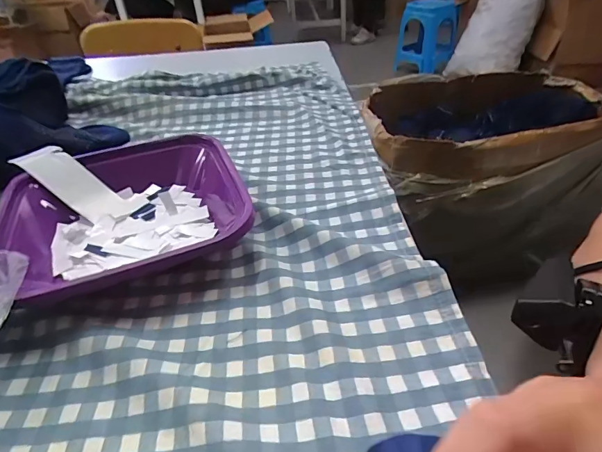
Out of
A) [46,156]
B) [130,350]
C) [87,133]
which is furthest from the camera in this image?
[87,133]

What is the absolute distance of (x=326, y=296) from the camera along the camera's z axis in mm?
270

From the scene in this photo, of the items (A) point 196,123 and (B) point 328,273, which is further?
(A) point 196,123

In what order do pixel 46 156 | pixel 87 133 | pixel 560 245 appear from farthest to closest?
pixel 560 245
pixel 87 133
pixel 46 156

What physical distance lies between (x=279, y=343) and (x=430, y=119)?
4.136ft

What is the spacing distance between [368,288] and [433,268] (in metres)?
0.046

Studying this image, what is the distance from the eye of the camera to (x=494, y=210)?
1053 millimetres

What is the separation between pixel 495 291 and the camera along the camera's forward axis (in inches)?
49.05

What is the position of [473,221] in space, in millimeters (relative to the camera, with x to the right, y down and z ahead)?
(475, -12, 1076)

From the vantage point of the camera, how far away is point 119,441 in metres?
0.204

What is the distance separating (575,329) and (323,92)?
44.3 centimetres

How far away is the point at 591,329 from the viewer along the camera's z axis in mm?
230

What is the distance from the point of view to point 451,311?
0.250m

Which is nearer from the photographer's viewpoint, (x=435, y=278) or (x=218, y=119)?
(x=435, y=278)

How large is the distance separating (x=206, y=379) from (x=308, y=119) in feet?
1.176

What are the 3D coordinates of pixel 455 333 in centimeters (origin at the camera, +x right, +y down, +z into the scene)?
(9.4, 6.5, 23.8)

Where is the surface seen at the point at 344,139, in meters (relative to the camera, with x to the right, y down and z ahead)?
(0.050, -0.099, 0.452)

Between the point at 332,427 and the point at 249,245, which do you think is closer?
the point at 332,427

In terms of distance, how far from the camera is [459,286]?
1.235m

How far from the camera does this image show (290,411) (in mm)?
209

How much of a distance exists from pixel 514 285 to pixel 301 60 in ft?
3.095

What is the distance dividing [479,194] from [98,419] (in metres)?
1.003

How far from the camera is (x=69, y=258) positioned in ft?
1.004
